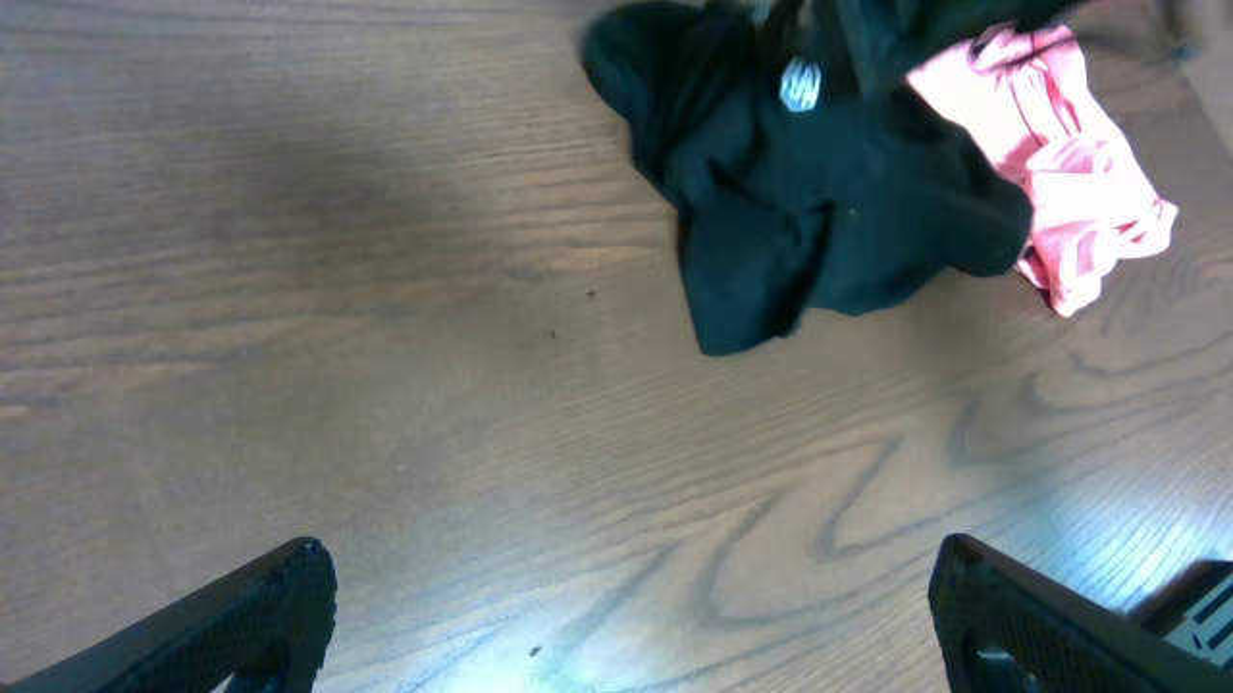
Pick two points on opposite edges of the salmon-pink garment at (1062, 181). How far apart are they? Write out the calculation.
Physical size ≈ 23.3 cm
Edges: (983, 48), (1112, 265)
Size in the image = √((1112 − 983)² + (265 − 48)²) = 252 px
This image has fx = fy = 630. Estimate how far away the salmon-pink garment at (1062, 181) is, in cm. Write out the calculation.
Distance from the camera = focal length × physical size ÷ size in the image = 630 × 23.3 ÷ 252 = 58.2 cm
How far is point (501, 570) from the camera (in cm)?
34.3
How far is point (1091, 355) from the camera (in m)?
0.548
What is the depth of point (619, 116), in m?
0.448
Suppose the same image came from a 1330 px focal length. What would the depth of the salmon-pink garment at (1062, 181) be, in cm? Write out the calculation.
Distance from the camera = focal length × physical size ÷ size in the image = 1330 × 23.3 ÷ 252 = 123.0 cm
